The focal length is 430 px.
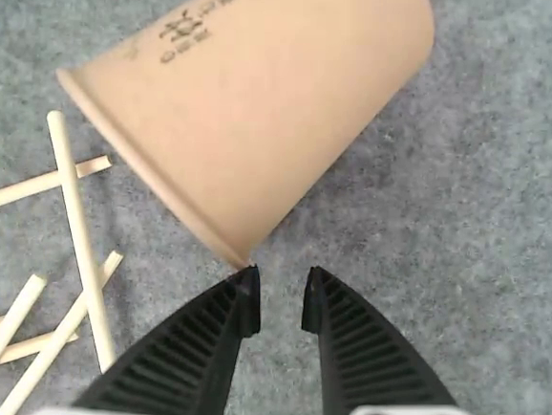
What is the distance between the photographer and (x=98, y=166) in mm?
161

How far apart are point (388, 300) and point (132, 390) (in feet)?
0.326

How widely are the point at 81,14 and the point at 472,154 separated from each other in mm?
154

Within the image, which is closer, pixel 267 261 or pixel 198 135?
pixel 198 135

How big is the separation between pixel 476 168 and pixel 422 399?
0.100 meters

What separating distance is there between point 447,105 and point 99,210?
133mm

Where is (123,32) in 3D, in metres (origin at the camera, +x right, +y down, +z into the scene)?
(-0.057, -0.066, 0.164)

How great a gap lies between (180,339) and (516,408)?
0.126 metres

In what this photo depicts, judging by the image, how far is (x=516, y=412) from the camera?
0.152 metres

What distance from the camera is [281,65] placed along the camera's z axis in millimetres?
107

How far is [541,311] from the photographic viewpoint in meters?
0.153

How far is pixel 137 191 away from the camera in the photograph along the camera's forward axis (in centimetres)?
16.3

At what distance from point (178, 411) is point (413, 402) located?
43 mm

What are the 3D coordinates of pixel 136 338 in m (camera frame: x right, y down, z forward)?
(-0.052, 0.048, 0.160)

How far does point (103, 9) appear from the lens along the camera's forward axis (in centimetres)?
16.5

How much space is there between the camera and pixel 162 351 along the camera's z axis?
0.093 meters

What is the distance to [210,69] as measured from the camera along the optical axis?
104mm

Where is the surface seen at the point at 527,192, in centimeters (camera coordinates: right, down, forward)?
(8.9, -0.5, 15.5)

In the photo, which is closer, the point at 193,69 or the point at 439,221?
the point at 193,69

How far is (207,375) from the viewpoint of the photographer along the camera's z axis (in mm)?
88

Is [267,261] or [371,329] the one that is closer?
[371,329]
